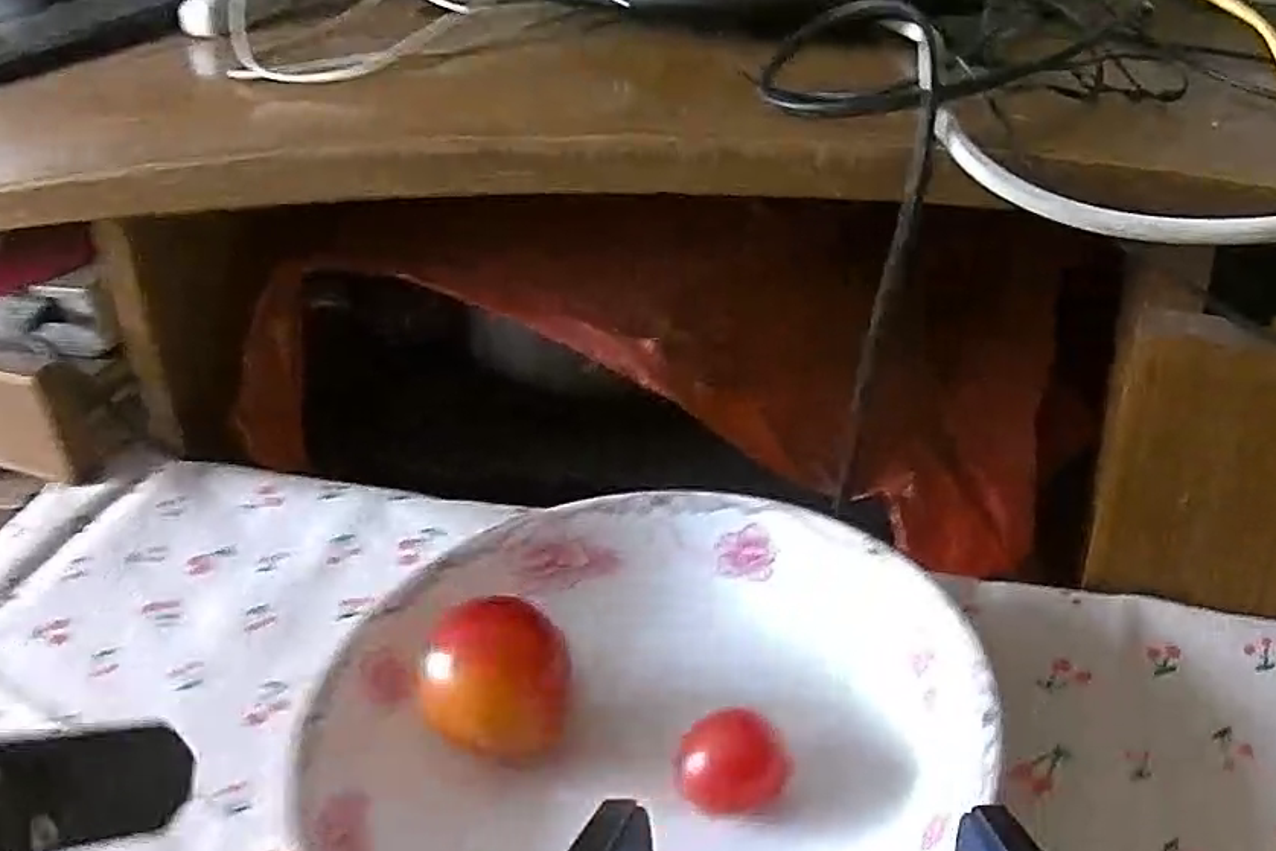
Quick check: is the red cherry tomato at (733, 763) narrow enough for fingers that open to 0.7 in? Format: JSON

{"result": false}

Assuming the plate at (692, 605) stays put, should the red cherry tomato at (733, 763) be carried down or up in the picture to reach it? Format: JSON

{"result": "up"}

